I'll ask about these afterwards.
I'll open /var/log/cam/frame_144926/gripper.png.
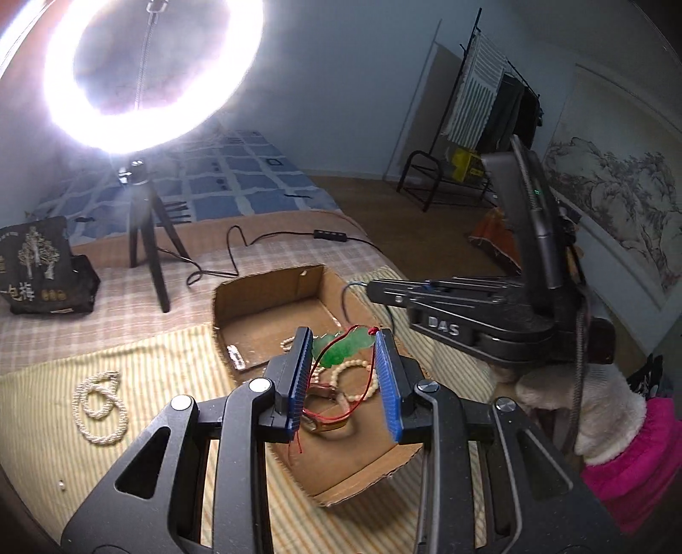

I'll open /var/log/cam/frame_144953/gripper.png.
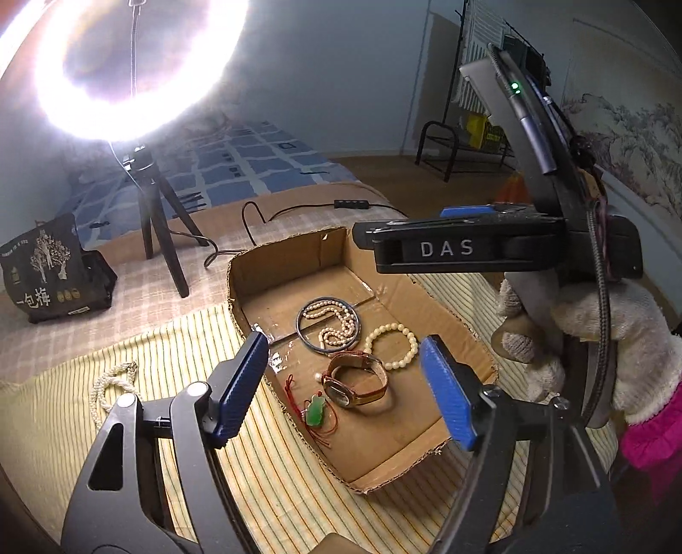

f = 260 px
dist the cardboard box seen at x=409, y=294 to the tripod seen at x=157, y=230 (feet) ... 1.1
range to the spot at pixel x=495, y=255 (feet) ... 0.3
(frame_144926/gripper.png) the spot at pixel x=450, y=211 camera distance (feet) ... 6.6
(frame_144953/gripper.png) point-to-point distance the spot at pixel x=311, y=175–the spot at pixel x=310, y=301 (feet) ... 1.5
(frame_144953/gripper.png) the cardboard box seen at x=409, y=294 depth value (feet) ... 0.9
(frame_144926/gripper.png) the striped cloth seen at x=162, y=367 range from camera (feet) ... 0.8
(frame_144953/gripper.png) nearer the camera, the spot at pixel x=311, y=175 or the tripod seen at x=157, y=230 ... tripod seen at x=157, y=230
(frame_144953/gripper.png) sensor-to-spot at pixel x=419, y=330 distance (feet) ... 0.9
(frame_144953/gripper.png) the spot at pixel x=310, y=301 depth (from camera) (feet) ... 1.0
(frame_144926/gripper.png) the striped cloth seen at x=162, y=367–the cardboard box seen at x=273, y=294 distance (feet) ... 0.6
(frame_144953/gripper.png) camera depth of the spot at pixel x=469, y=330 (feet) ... 0.7
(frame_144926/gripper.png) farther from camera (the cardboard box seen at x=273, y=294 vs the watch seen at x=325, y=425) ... cardboard box
